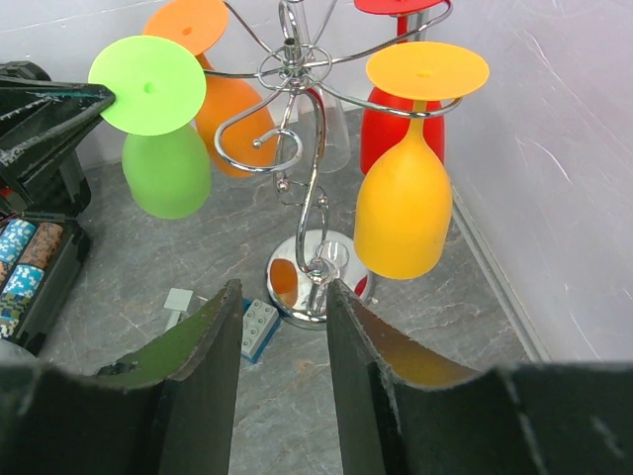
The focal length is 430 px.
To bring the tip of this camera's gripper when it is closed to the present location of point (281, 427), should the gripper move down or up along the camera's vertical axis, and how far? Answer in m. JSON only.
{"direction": "down", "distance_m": 0.195}

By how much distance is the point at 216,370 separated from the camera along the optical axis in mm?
88

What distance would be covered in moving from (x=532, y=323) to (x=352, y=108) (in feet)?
1.519

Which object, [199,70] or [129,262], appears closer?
[199,70]

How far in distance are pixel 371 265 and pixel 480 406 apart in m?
0.335

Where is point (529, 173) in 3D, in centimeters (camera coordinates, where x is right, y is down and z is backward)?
(24.3, -7.3, -50.5)

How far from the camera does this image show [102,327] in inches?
21.89

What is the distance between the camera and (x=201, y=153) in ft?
1.209

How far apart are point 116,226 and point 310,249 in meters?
0.317

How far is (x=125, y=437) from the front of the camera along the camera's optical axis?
48 millimetres

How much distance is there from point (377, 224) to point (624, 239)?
229 millimetres

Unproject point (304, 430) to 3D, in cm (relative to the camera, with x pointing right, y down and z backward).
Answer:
(-1.4, 21.5, -47.2)

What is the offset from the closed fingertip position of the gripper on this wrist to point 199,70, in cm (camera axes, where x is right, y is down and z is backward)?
(-6.9, -13.1, -13.9)

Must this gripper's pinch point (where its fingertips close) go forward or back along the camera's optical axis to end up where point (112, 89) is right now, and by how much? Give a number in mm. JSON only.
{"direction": "forward", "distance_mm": 119}

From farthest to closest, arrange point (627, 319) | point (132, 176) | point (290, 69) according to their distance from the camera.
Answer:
point (627, 319) → point (132, 176) → point (290, 69)

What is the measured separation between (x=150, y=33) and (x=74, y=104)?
0.127 metres

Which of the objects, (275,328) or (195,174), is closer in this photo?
(195,174)

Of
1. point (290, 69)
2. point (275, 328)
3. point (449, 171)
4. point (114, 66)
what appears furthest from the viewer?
point (449, 171)

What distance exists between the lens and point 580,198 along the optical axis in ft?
1.426

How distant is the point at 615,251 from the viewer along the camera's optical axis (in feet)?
1.327

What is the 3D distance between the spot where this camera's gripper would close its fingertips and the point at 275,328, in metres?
0.400

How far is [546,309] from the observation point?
51.6 centimetres

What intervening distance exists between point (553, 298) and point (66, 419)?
0.555 meters

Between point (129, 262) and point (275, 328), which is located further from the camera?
point (129, 262)

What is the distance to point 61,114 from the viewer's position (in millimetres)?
248

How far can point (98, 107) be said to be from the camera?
257mm

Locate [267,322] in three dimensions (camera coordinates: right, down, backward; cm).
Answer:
(-6.0, 10.1, -50.9)
